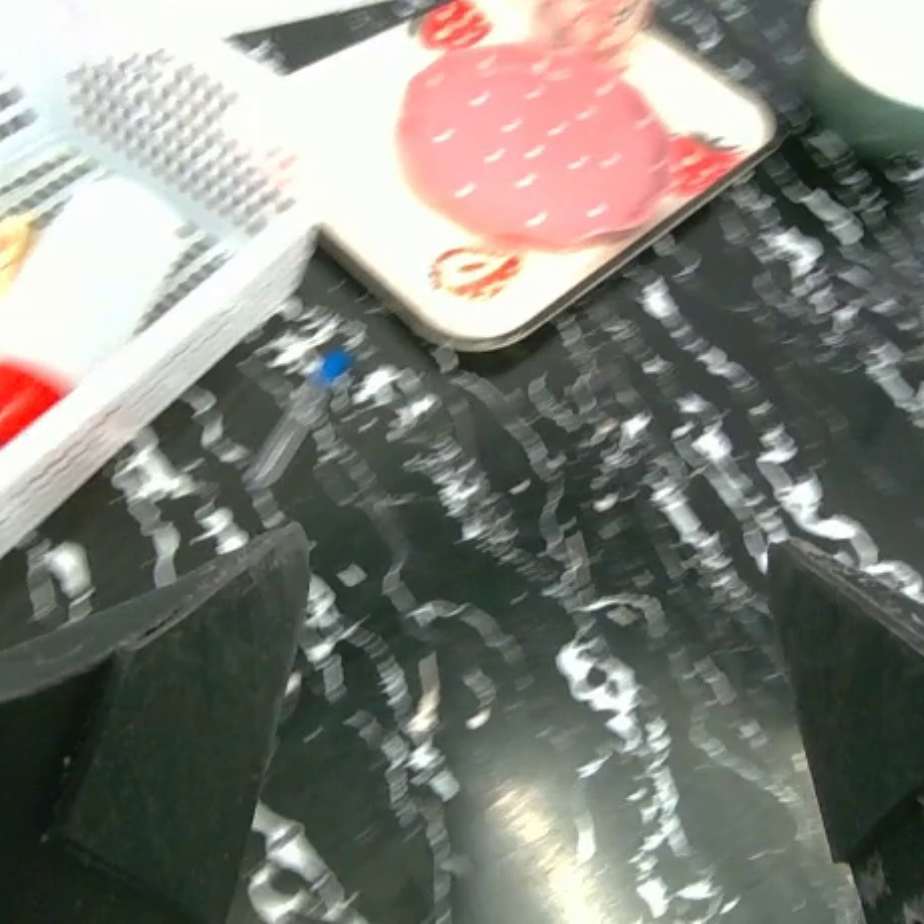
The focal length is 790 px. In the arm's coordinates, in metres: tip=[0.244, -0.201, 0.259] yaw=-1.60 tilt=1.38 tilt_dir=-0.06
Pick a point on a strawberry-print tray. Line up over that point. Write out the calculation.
Strawberry-print tray: pixel (471, 292)
Where the gripper would land: (453, 747)
Gap right in the image ≈ -0.008 m (as if seen from straight overhead; perspective puts the point's pixel right of the landing spot)
Gap up in the image ≈ 0.267 m
Image right, in the arm's axes = (cos(yaw), sin(yaw)) = (cos(-1.60), sin(-1.60)) = (-0.029, -1.000)
Image up, in the arm's axes = (-sin(yaw), cos(yaw)) = (1.000, -0.029)
Move = gap right × image right + gap up × image up = -0.008 × (-0.029, -1.000) + 0.267 × (1.000, -0.029) = (0.267, 0.000) m
Target = tip + move = (0.244, -0.201) + (0.267, 0.000) = (0.511, -0.201) m
Length of the move = √(0.267² + 0.000²) = 0.267 m
Lined up to begin with (within 0.02 m)? 0.267 ≥ 0.02, so no
